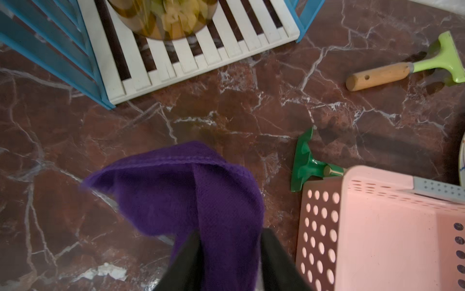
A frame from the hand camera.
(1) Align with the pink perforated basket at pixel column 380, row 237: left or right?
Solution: right
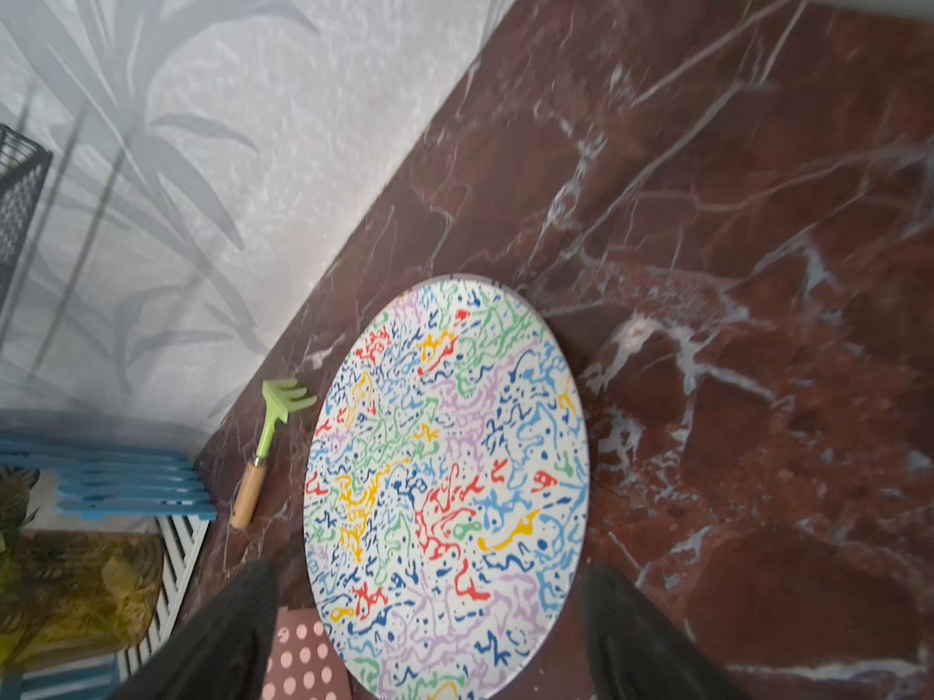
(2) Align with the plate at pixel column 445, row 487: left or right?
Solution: right
